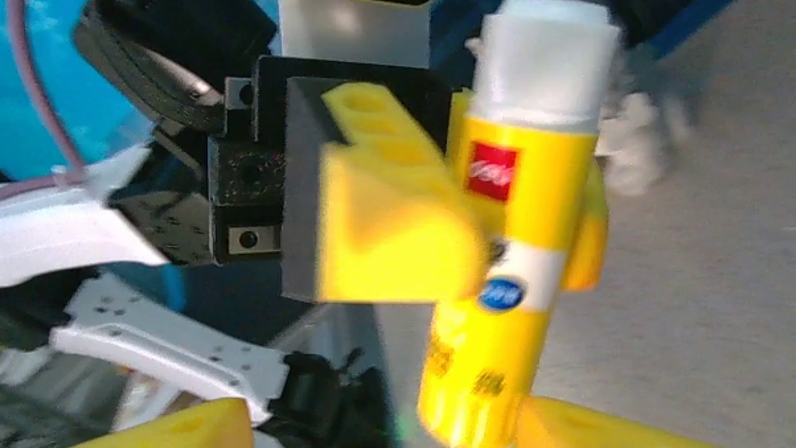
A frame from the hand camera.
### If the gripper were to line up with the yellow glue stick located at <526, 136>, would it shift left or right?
Right

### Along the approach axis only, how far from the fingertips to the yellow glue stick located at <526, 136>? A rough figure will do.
Approximately 2 centimetres

